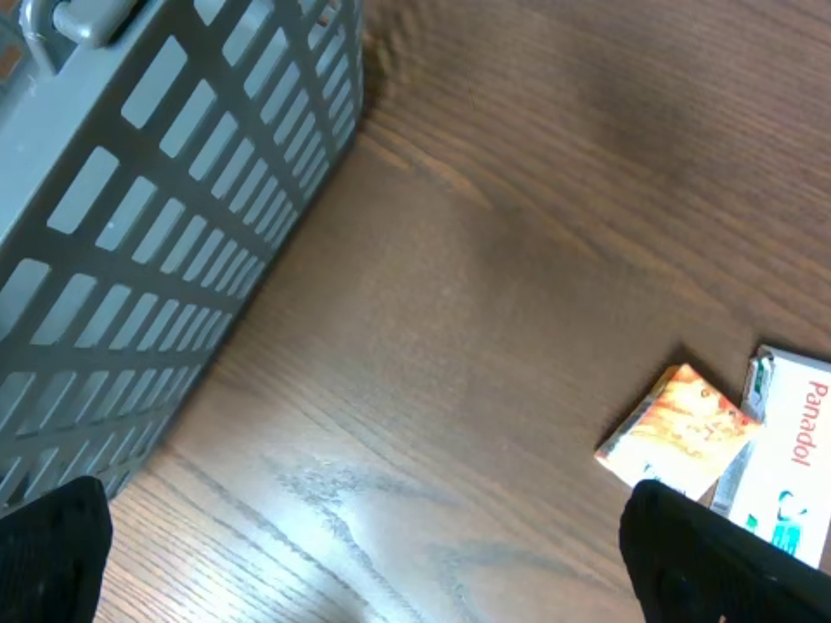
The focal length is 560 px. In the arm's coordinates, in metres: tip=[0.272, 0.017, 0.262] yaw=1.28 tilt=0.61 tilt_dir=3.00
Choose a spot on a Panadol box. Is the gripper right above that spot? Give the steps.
Panadol box: pixel (778, 485)
Going straight down, the gripper lands at: (402, 427)
Error right in the image ≈ 0.222 m
Error up in the image ≈ -0.030 m
Image right, in the arm's axes = (cos(yaw), sin(yaw)) = (cos(1.28), sin(1.28)) = (0.287, 0.958)
Image up, in the arm's axes = (-sin(yaw), cos(yaw)) = (-0.958, 0.287)
Move = error right * image right + error up * image up = 0.222 * (0.287, 0.958) + (-0.030) * (-0.958, 0.287) = (0.092, 0.204) m
Goal = tip + move = (0.272, 0.017) + (0.092, 0.204) = (0.364, 0.221) m
Distance to move = sqrt(0.092^2 + 0.204^2) = 0.224 m
Lined up (within 0.02 m)? 0.224 >= 0.02, so no
